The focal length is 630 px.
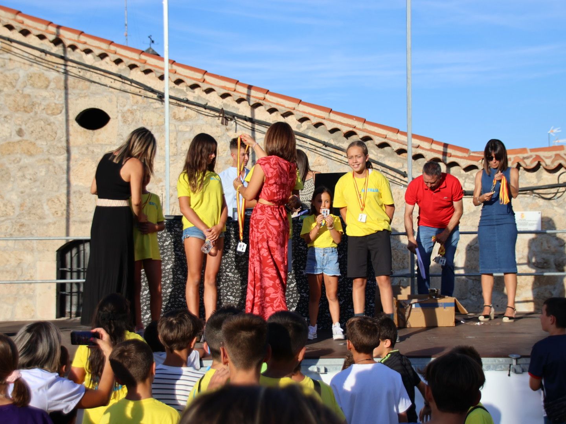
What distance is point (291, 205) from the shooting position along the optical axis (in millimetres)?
5171

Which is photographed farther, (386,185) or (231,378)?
(386,185)

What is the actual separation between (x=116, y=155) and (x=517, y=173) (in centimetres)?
389

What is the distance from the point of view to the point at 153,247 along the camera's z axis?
5.41 meters

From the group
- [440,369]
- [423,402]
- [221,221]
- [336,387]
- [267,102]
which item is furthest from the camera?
[267,102]

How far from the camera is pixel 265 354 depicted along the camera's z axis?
2.60m

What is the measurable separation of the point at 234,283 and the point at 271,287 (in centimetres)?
128

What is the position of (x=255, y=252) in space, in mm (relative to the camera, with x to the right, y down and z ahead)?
(-215, 321, 5008)

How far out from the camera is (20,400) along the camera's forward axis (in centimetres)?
240

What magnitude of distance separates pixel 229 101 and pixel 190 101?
56 cm

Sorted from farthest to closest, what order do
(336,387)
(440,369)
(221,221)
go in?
1. (221,221)
2. (336,387)
3. (440,369)

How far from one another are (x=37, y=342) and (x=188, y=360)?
97 cm

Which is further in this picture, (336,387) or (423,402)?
(423,402)

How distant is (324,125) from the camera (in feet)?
29.3

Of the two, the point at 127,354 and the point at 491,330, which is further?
the point at 491,330

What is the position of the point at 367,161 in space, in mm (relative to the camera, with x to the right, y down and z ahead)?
(792, -469, 5914)

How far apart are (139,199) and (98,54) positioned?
5363mm

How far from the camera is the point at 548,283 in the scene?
802 centimetres

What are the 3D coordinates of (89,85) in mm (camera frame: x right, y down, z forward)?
(-2877, -1884, 9470)

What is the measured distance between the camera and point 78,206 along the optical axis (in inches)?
366

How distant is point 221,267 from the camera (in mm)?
6159

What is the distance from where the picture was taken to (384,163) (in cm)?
868

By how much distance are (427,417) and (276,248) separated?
177 cm
